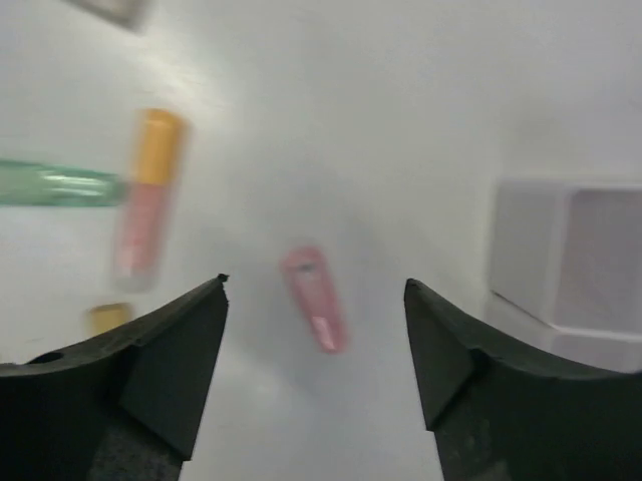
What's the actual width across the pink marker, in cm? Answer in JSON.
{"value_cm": 2.9}
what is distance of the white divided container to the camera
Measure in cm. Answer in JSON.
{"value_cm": 28.6}
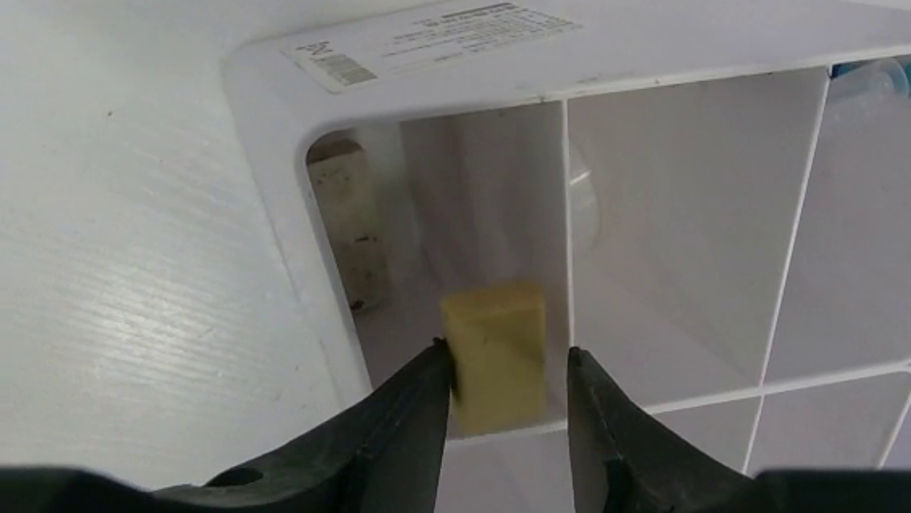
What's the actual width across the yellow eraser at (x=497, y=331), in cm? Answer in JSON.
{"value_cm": 2.1}
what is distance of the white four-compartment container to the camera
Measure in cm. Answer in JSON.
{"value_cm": 15.3}
